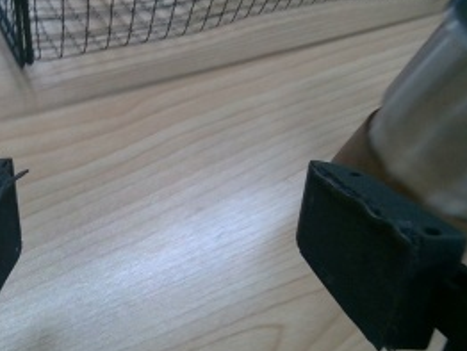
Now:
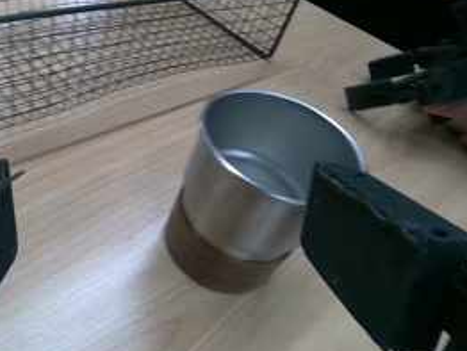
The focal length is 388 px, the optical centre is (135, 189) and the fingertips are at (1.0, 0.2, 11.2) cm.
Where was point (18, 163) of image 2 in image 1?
[150, 84]
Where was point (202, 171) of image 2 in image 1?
[439, 88]
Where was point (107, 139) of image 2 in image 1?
[250, 68]
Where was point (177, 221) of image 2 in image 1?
[358, 161]
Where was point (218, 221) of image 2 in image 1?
[438, 158]
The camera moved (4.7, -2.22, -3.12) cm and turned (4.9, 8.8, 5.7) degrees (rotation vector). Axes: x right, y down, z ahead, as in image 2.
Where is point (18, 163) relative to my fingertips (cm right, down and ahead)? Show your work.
Match in image 1: (150, 84)
Lens distortion: small
Without the rotation = (150, 84) rotated by (-4.9, -8.8, -5.7) degrees = (82, 120)
Parallax in x = 82 − 18 = 64 px
Pixels from centre = 82 − 135 = -53 px
Depth = (focal length × move right − pixels from centre × move ahead) / parallax = (388 × 4.7 − (-53) × (-3.12)) / 64 = (1823.6 − 165.36) / 64 = 1658.24 / 64 = 25.9 cm
Right of the camera = (x − centre x) × depth / focal length = (18 − 135) × 25.9 / 388 = -7.8 cm
Down from the camera = (y − centre y) × depth / focal length = (163 − 189) × 25.9 / 388 = -1.7 cm
From the fingertips = (right, down, depth) − fingertips = (-7.8, -1.7, 25.9) − (1.0, 0.2, 11.2) = (-8.8, -1.9, 14.7) cm
Between the fingers? no
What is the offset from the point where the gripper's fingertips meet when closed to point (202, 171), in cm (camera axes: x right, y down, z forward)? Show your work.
Match in image 1: (439, 88)
Lens distortion: small
Without the rotation = (439, 88) rotated by (-4.9, -8.8, -5.7) degrees = (340, 107)
Parallax in x = 340 − 202 = 138 px
Pixels from centre = 340 − 135 = 205 px
Depth = (focal length × move right − pixels from centre × move ahead) / parallax = (388 × 4.7 − 205 × (-3.12)) / 138 = (1823.6 − (-639.6)) / 138 = 2463.2 / 138 = 17.8 cm
Right of the camera = (x − centre x) × depth / focal length = (202 − 135) × 17.8 / 388 = 3.1 cm
Down from the camera = (y − centre y) × depth / focal length = (171 − 189) × 17.8 / 388 = -0.8 cm
From the fingertips = (right, down, depth) − fingertips = (3.1, -0.8, 17.8) − (1.0, 0.2, 11.2) = (2.1, -1.0, 6.6) cm
Between the fingers? no
